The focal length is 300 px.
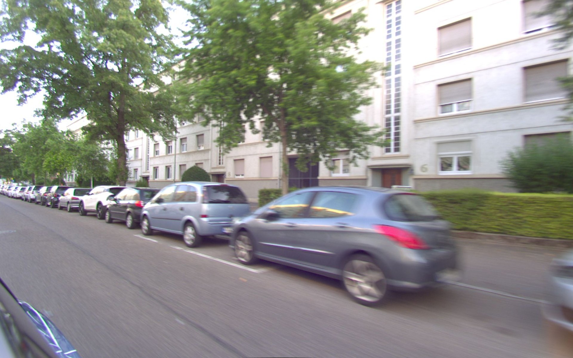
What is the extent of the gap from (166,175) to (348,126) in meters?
30.3

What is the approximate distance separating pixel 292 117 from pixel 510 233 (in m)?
7.59

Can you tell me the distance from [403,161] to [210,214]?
43.3ft

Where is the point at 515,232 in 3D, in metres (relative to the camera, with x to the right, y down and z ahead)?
(6.06, 1.38, 7.72)

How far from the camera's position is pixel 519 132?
43.7 feet

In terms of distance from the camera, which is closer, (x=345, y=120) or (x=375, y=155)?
(x=345, y=120)

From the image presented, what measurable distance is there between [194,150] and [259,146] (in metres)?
10.5

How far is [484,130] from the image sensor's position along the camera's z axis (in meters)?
14.2

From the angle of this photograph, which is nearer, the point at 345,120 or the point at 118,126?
the point at 345,120

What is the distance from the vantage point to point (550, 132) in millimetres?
12597

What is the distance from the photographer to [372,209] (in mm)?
3867

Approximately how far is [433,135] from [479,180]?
122 inches

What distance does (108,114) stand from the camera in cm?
2207

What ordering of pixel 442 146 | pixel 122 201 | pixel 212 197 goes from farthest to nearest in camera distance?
1. pixel 442 146
2. pixel 122 201
3. pixel 212 197

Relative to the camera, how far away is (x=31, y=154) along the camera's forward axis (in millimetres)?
41701

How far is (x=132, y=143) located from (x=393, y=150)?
39694 mm

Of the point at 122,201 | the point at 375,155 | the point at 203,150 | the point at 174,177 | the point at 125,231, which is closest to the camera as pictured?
the point at 125,231

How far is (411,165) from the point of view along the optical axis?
16.5 meters

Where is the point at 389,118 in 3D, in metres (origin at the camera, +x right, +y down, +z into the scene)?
(6.57, -3.53, 18.14)

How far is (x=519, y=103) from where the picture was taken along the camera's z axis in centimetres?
1332

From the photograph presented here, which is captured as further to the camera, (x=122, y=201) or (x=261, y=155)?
(x=261, y=155)

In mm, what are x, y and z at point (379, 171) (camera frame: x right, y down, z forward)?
(5920, -399, 18115)

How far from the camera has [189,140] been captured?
1313 inches
